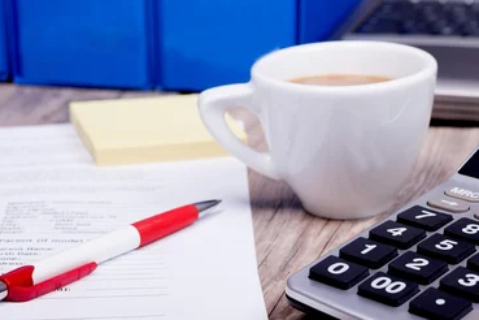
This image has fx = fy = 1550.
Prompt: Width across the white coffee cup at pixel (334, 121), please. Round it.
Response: My estimate is 8 centimeters.

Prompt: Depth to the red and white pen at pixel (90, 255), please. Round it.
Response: It's 65 centimeters away.

